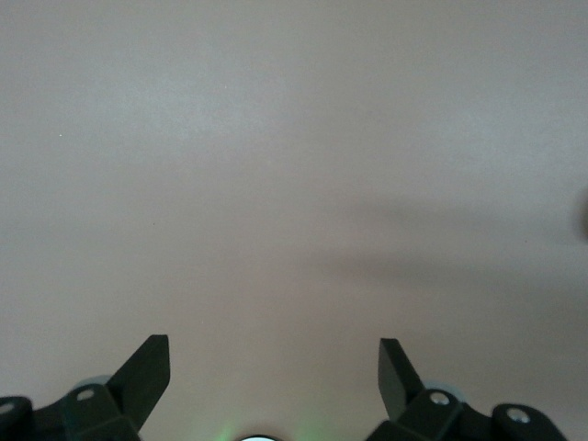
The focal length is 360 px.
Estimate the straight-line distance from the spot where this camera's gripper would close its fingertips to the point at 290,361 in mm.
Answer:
525

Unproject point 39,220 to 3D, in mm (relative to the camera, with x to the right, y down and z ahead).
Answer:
(-446, -6, 610)

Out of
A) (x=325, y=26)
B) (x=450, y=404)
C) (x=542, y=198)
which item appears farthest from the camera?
(x=542, y=198)

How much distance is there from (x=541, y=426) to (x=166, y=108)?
1.971ft

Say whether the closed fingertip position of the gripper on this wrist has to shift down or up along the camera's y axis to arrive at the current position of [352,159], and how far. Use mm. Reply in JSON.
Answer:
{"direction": "up", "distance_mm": 168}

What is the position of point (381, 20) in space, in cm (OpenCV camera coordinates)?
(12.9, -31.1, 53.9)

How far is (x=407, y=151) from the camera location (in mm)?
576

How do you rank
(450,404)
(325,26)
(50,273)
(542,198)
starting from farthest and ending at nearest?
(50,273) → (542,198) → (325,26) → (450,404)

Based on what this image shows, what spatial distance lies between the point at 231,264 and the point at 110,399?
519mm

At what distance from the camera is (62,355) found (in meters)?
0.660

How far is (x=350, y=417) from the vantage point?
674 millimetres

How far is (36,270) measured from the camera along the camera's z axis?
0.628m

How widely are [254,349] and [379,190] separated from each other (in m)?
0.362

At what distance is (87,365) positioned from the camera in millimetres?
663

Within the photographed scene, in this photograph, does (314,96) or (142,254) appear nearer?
(314,96)

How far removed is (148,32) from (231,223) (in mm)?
326

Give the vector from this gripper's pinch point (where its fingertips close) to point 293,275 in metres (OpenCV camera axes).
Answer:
(0.005, 0.026, 0.457)

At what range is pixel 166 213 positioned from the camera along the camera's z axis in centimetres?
60.4

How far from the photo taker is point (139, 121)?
575 millimetres

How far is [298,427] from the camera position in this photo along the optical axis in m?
0.682

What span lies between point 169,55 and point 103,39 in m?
0.106

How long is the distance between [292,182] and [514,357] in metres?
0.513

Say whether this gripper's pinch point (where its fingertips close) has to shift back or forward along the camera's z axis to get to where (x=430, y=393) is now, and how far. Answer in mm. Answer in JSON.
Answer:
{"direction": "back", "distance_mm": 56}

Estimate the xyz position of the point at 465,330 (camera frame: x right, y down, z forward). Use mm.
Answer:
(302, 190, 634)

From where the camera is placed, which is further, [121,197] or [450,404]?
[121,197]

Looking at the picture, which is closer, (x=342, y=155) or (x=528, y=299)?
(x=342, y=155)

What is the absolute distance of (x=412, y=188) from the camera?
0.588 metres
